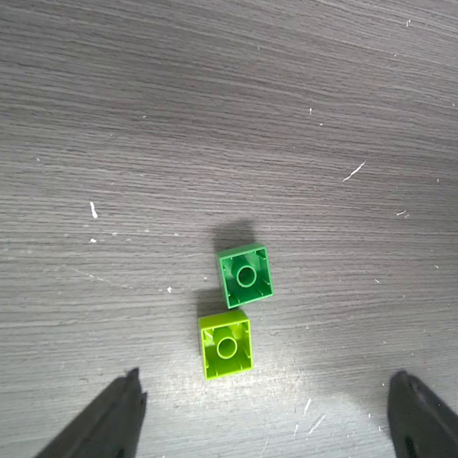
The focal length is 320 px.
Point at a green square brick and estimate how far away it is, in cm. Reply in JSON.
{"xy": [242, 263], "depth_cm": 21.3}
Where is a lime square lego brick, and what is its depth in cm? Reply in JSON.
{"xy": [223, 329], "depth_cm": 21.4}
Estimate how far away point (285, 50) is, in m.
0.23
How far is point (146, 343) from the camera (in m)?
0.21
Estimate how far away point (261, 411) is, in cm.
24.0
